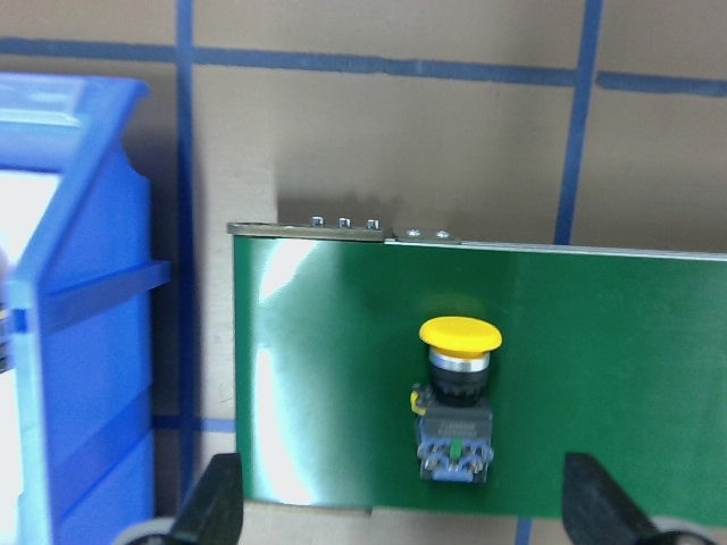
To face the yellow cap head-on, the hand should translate 3.5 cm right and 1.4 cm up.
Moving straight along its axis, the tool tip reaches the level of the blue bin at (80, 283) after 9.3 cm.
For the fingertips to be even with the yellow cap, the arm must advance 10.5 cm.
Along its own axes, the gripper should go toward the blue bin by 14.8 cm left and 4.3 cm up.
